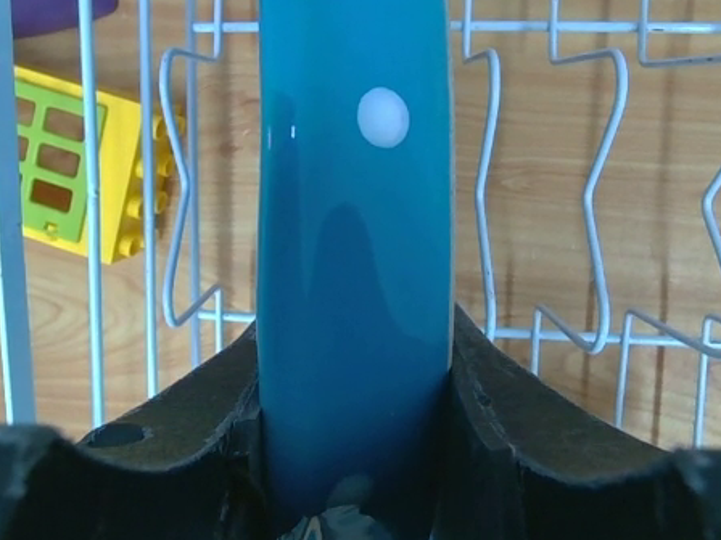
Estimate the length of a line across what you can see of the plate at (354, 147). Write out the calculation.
Physical span: about 2.5 cm
Edges: (262, 162), (452, 163)
Span in the image = sqrt((452 - 262)^2 + (163 - 162)^2) = 190 px
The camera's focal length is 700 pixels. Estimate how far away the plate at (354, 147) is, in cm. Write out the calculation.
Distance = focal length * physical span / span in the image = 700 * 2.5 / 190 = 9.2 cm
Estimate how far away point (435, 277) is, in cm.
9.1
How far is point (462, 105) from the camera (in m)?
0.27
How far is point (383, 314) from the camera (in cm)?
8.9
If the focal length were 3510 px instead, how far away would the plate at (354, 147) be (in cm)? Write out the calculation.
Distance = focal length * physical span / span in the image = 3510 * 2.5 / 190 = 46.2 cm
